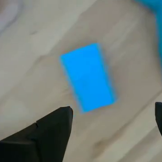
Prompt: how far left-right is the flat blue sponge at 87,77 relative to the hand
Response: 28mm to the left

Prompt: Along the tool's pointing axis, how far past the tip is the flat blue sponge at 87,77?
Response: 126mm

